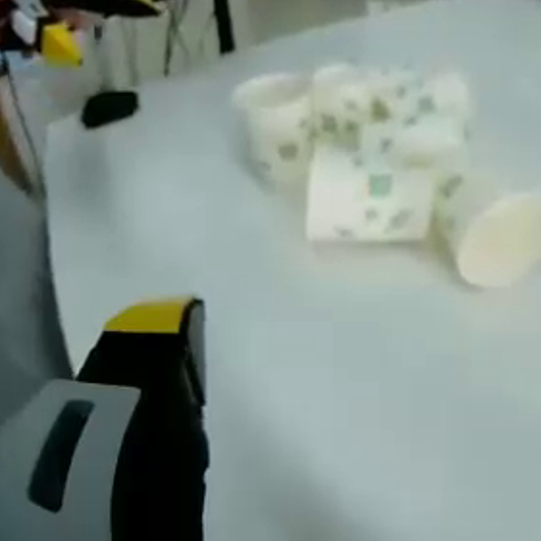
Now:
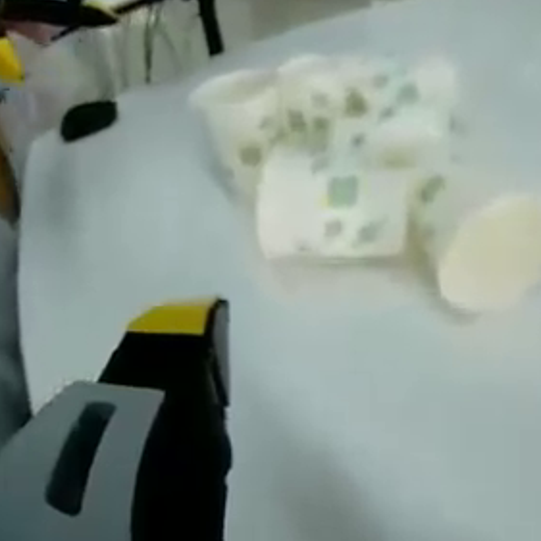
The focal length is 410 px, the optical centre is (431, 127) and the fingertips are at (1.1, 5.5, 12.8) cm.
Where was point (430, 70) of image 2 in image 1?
[445, 84]
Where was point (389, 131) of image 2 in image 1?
[414, 137]
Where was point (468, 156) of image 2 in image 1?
[479, 158]
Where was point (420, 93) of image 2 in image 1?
[437, 104]
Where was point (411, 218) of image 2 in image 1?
[434, 210]
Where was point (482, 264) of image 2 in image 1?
[493, 249]
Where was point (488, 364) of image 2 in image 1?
[496, 330]
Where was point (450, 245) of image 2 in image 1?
[467, 233]
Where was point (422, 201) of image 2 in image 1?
[444, 195]
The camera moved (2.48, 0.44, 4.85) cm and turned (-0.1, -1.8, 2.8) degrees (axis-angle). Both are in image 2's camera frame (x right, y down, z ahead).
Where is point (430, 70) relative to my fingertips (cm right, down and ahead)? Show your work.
In image 1: (445, 84)
Lens distortion: small
Corrected for the turn = (445, 84) rotated by (0.1, 1.8, -2.8) degrees = (456, 82)
Disparity in x = 456 - 430 = 26 px
Pixels from centre = 456 - 431 = 25 px
Depth = (focal length * move right - pixels from centre * move ahead) / disparity = (410 * 2.48 - 25 * 4.85) / 26 = (1016.8 - 121.25) / 26 = 895.55 / 26 = 34.4 cm
Right of the camera = (x - centre x) * depth / focal length = (430 - 431) * 34.4 / 410 = -0.1 cm
Down from the camera = (y - centre y) * depth / focal length = (70 - 127) * 34.4 / 410 = -4.8 cm
Offset = (right, down, depth) - fingertips = (-0.1, -4.8, 34.4) - (1.1, 5.5, 12.8) = (-1.2, -10.3, 21.6) cm
Is that point where the fingertips would close? no
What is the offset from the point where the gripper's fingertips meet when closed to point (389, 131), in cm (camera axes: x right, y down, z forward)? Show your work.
In image 1: (414, 137)
Lens distortion: small
Corrected for the turn = (414, 137) rotated by (0.1, 1.8, -2.8) degrees = (427, 137)
Disparity in x = 427 - 389 = 38 px
Pixels from centre = 427 - 431 = -4 px
Depth = (focal length * move right - pixels from centre * move ahead) / disparity = (410 * 2.48 - (-4) * 4.85) / 38 = (1016.8 - (-19.4)) / 38 = 1036.2 / 38 = 27.3 cm
Right of the camera = (x - centre x) * depth / focal length = (389 - 431) * 27.3 / 410 = -2.8 cm
Down from the camera = (y - centre y) * depth / focal length = (131 - 127) * 27.3 / 410 = 0.3 cm
Offset = (right, down, depth) - fingertips = (-2.8, 0.3, 27.3) - (1.1, 5.5, 12.8) = (-3.9, -5.2, 14.5) cm
Is that point where the fingertips would close? no
